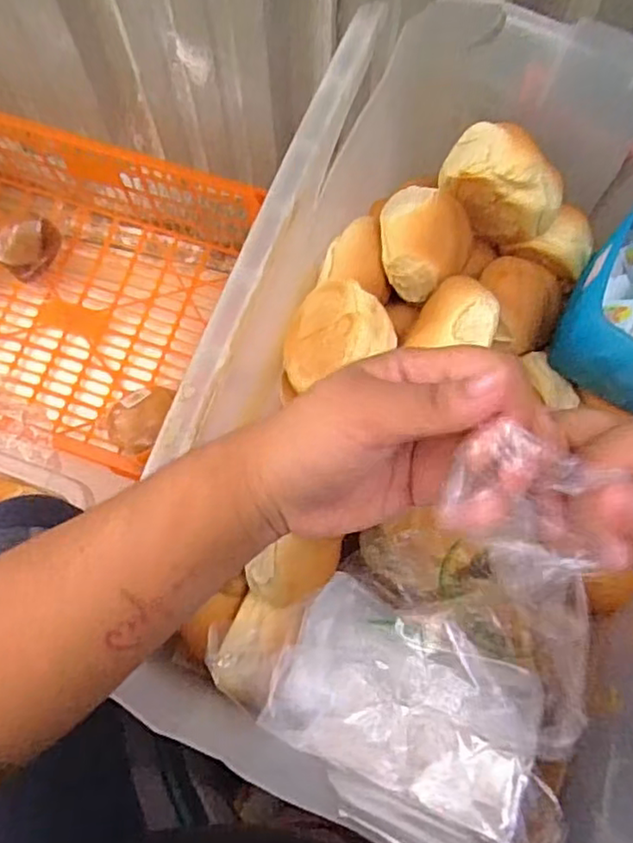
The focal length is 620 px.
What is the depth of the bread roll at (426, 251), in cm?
42.2
